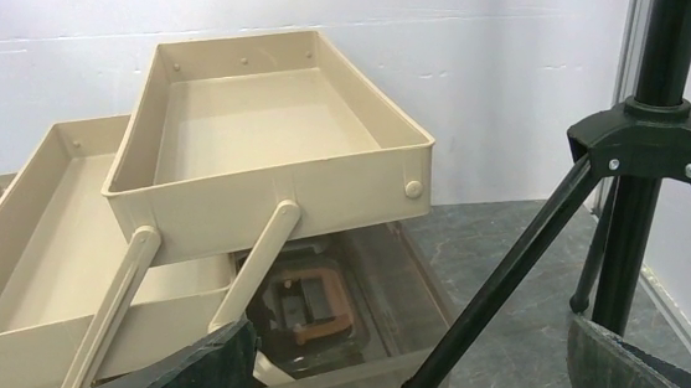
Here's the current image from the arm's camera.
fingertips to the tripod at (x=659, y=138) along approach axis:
9.7 centimeters
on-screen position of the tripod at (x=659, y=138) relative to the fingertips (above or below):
above
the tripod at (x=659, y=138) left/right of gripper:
right
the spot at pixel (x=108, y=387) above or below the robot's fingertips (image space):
below
